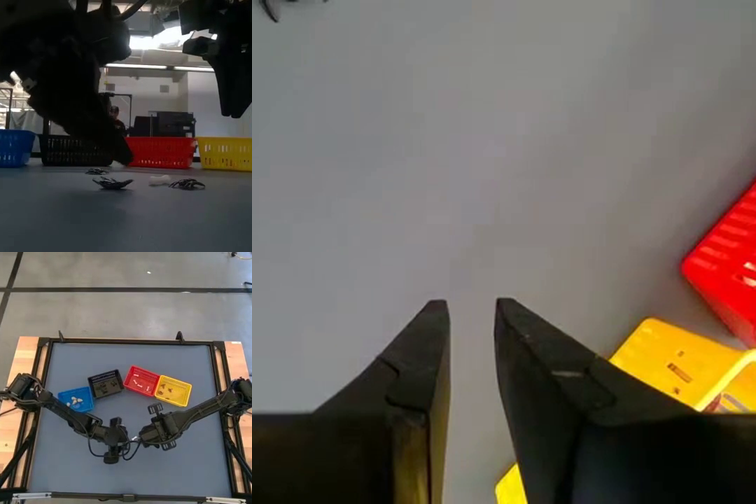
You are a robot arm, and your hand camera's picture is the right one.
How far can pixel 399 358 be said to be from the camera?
0.237ft

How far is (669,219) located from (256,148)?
187 millimetres

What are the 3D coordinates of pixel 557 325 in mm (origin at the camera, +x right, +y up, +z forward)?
(25, -36, 228)

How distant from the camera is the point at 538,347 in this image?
81mm

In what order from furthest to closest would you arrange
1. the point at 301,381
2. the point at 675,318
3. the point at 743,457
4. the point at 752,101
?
the point at 675,318 > the point at 752,101 > the point at 301,381 > the point at 743,457

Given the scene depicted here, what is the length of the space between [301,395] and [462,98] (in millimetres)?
137

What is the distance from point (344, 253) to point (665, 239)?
15.6 centimetres

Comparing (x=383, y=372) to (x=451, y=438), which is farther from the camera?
(x=451, y=438)

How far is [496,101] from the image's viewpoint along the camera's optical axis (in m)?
0.17

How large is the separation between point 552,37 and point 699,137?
9.0 centimetres

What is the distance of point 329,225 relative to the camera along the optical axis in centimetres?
16.2

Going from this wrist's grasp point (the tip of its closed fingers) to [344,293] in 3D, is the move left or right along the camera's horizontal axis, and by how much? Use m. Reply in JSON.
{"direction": "left", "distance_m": 0.055}

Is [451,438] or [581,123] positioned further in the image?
[451,438]

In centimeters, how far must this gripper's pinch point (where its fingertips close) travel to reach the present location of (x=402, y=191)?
8.0

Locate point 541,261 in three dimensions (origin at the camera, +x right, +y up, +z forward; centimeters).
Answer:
(1.6, -0.4, 21.0)

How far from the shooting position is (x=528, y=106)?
0.596ft

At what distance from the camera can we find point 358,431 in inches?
1.31

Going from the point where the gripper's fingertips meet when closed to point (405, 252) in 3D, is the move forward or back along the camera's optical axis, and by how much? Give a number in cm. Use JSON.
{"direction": "forward", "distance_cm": 7.0}

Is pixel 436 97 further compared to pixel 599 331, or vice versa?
pixel 599 331

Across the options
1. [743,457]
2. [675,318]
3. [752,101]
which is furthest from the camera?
[675,318]

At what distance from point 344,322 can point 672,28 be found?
18.0 centimetres

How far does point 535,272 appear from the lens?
0.21m

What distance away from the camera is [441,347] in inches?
3.09

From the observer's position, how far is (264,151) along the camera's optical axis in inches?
5.66

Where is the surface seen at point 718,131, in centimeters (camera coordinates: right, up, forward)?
(9.7, 5.6, 22.8)

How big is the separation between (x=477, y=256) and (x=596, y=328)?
8.2cm

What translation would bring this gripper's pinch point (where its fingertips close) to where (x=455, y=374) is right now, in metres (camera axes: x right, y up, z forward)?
(-0.015, -0.039, 0.103)
